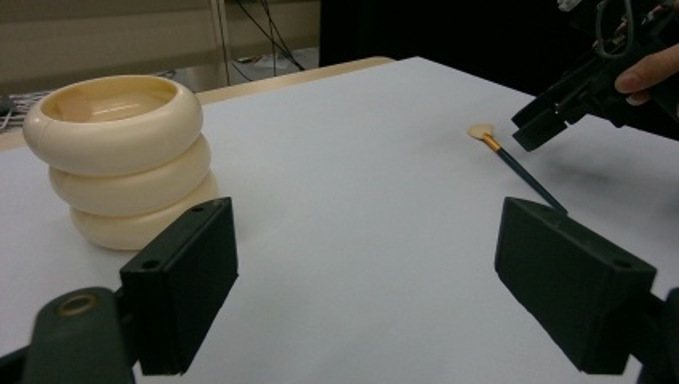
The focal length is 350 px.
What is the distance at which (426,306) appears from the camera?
0.225m

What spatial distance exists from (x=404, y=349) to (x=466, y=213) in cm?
14.5

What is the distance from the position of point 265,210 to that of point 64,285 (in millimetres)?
141

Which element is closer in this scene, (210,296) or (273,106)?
(210,296)

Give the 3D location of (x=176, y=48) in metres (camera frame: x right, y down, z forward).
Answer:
(-0.690, -0.610, 1.466)

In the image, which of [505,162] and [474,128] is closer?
[505,162]

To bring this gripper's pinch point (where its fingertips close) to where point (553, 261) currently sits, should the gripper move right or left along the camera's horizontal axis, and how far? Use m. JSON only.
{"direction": "right", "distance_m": 0.040}

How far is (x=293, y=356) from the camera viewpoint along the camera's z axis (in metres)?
0.194

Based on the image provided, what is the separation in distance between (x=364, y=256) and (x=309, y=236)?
4.6 centimetres

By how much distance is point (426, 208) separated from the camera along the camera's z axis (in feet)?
0.999

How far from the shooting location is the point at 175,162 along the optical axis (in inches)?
8.91

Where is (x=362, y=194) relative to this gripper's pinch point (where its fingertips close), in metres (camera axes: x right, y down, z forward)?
(0.011, -0.006, 0.203)

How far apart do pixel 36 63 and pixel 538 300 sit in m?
1.689

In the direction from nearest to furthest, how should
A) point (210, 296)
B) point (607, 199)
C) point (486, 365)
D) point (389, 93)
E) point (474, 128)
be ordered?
point (210, 296), point (486, 365), point (607, 199), point (474, 128), point (389, 93)

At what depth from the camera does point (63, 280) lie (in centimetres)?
22.4

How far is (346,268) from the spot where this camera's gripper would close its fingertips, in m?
0.140

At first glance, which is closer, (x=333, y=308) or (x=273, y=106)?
(x=333, y=308)

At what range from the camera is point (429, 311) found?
0.222 meters

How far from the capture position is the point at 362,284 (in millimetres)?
236

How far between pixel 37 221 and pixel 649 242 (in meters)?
0.489

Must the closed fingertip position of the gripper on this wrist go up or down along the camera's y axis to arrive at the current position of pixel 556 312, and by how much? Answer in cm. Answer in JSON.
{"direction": "down", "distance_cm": 2.0}

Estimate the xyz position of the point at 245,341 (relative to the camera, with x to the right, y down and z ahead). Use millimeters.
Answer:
(-54, 86, 198)

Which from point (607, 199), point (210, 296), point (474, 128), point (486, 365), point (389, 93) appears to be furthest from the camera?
point (389, 93)

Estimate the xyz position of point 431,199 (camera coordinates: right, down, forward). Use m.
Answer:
(0.083, 0.006, 0.316)

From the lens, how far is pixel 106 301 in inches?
2.43

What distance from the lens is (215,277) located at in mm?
86

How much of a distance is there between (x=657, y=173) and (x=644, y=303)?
0.419 metres
